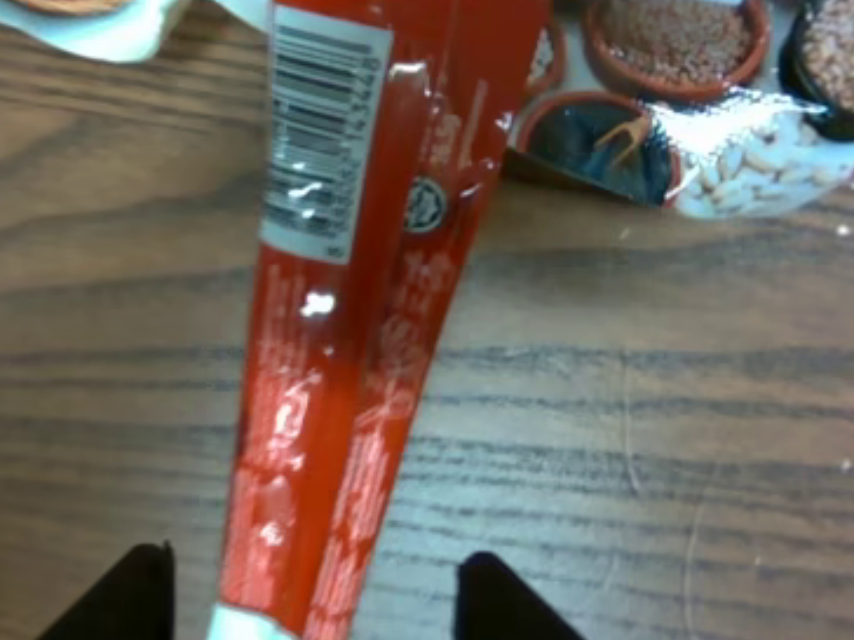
What left-right and up-down translation of the end effector aligns it with the packet @ (404, 31), leaving depth alone? (Unit: centimeters) Return JSON. Count right and down as positive. -> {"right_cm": 1.0, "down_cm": -6.3}
Before approaching the barcode @ (331, 52), how far must I move horizontally and vertically to be lined up? (Unit: centimeters) Return JSON. Count right and down as positive. -> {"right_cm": 0.1, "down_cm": -6.0}
how far ahead along the gripper direction is the barcode @ (331, 52)
(Unit: centimeters) Return JSON. -> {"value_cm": 3.3}
2 cm forward along the gripper axis — would that still leave it short of the packet @ (404, 31)? Return JSON. -> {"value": true}
